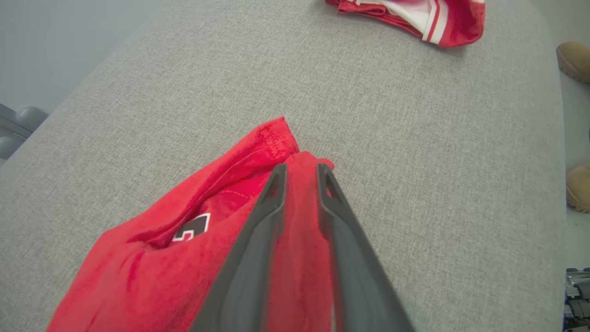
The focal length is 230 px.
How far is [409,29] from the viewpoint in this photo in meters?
0.22

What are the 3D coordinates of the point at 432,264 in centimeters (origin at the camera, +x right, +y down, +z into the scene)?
(8.7, 6.7, 13.9)

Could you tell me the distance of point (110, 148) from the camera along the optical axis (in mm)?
179

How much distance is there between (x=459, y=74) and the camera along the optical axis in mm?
204

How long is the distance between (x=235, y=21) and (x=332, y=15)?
10.5 centimetres

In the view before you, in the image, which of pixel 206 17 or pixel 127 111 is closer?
pixel 127 111

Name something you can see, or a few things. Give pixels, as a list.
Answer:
- crumpled red garment (138, 257)

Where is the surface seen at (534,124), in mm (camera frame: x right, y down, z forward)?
(216, -32, 192)

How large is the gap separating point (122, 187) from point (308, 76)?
17.4 centimetres

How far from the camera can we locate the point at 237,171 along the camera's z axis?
124mm

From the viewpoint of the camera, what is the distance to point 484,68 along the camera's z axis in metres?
0.21

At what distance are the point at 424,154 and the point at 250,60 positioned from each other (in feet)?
0.56

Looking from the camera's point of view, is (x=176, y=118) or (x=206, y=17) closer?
(x=176, y=118)

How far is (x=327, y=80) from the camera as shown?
19.8 cm

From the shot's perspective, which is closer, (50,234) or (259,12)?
(50,234)

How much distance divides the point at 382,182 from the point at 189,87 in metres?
0.18

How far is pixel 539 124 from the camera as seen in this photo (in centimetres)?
19.3

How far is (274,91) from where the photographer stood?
194 mm
